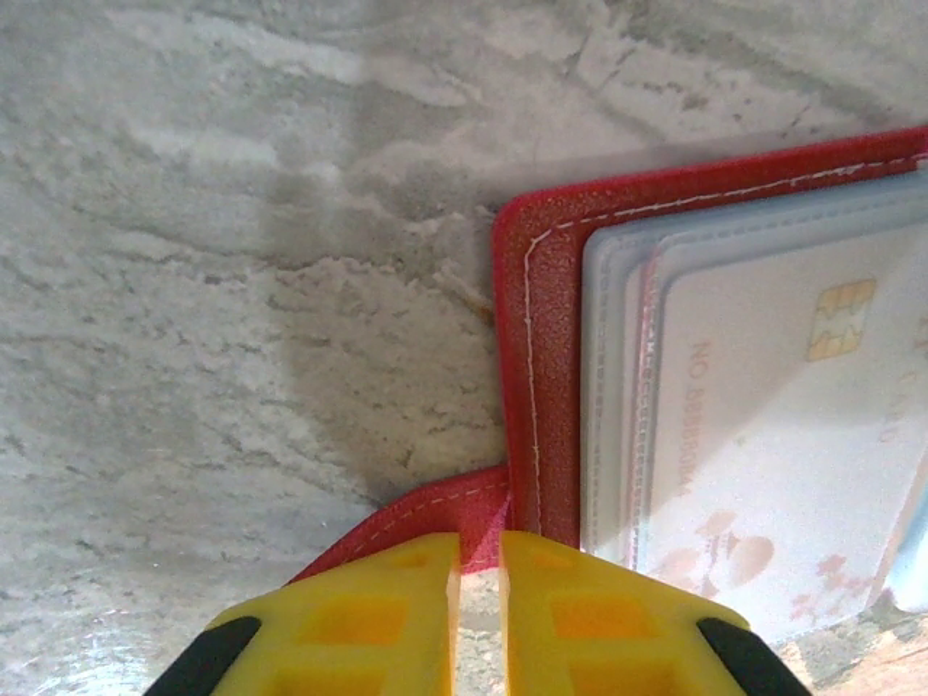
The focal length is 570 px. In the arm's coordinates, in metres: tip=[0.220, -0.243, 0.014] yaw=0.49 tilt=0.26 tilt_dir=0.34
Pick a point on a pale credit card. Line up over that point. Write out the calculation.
Pale credit card: at (790, 438)
Spot straight below the gripper: (479, 563)
Offset right in the image: about 0.048 m
Offset up in the image: about 0.021 m
Image right, in the arm's axes = (cos(yaw), sin(yaw)) = (cos(0.49), sin(0.49)) = (0.882, 0.471)
Image up, in the arm's axes = (-sin(yaw), cos(yaw)) = (-0.471, 0.882)
Move = offset right * image right + offset up * image up = 0.048 * (0.882, 0.471) + 0.021 * (-0.471, 0.882) = (0.032, 0.041) m
Goal = tip + move = (0.220, -0.243) + (0.032, 0.041) = (0.252, -0.202) m
Length of the move = sqrt(0.032^2 + 0.041^2) = 0.052 m
Lined up to begin with (within 0.02 m)? 0.052 >= 0.02, so no
